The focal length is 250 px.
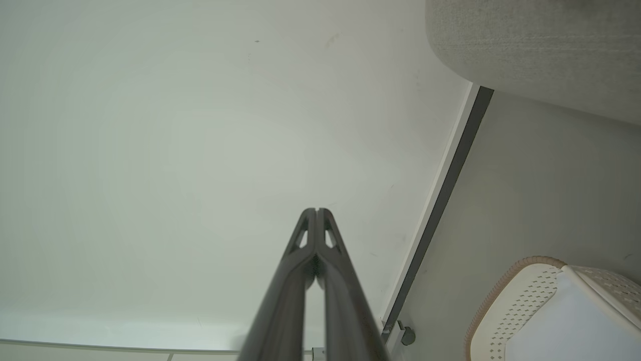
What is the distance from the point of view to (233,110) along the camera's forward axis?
0.602 meters

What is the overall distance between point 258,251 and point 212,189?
0.876 feet

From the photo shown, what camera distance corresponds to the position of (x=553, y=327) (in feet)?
1.289

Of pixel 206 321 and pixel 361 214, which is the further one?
pixel 206 321

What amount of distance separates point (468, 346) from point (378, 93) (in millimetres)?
586

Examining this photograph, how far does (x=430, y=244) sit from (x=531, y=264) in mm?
520

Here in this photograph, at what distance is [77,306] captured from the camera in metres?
0.923

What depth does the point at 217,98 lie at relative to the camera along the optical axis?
1.920ft

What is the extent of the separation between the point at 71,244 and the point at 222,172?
1.943 feet

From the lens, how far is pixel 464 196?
2.340ft

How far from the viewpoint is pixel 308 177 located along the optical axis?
70.9cm

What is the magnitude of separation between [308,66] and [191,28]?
26.0cm

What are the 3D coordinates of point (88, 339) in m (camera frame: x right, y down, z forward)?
(-1.024, 0.617, 1.032)

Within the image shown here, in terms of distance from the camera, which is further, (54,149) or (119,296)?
(119,296)

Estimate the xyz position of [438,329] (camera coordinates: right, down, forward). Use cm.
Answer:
(39.5, 42.5, 79.7)

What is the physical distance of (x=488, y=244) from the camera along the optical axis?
619mm

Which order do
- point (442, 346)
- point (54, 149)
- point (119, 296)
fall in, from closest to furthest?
point (54, 149) → point (442, 346) → point (119, 296)

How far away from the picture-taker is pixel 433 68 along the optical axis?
579mm

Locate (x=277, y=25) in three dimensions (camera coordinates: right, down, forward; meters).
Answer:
(-0.088, -0.374, 0.515)

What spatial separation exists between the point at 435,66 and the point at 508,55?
41.6 centimetres

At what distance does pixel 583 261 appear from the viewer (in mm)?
403

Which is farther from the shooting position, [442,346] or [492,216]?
[442,346]

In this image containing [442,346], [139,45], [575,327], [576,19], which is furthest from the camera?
[442,346]
